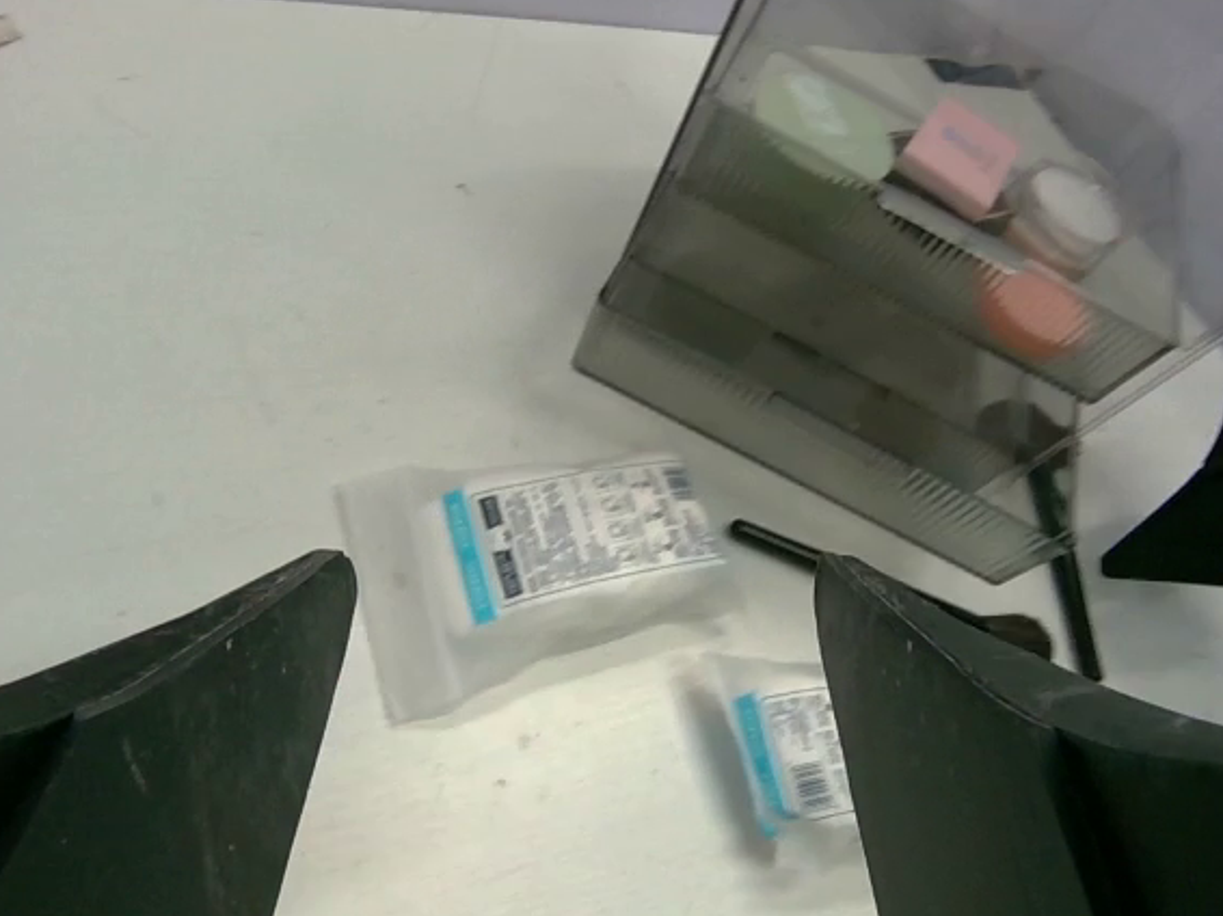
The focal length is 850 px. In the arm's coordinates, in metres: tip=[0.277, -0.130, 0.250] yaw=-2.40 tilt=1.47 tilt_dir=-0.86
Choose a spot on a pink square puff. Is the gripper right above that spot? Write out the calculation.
Pink square puff: at (956, 156)
Going straight down, the gripper lands at: (416, 825)
Offset right in the picture ≈ 0.211 m
Offset up in the picture ≈ 0.304 m
Picture right, in the arm's axes = (cos(yaw), sin(yaw)) = (cos(-2.40), sin(-2.40)) = (-0.737, -0.675)
Picture up, in the arm's axes = (-sin(yaw), cos(yaw)) = (0.675, -0.737)
Move = offset right × picture right + offset up × picture up = 0.211 × (-0.737, -0.675) + 0.304 × (0.675, -0.737) = (0.050, -0.366) m
New position = tip + move = (0.277, -0.130) + (0.050, -0.366) = (0.327, -0.496) m
Distance to move = √(0.050² + (-0.366)²) = 0.369 m
Lined up (within 0.02 m)? 0.369 ≥ 0.02, so no
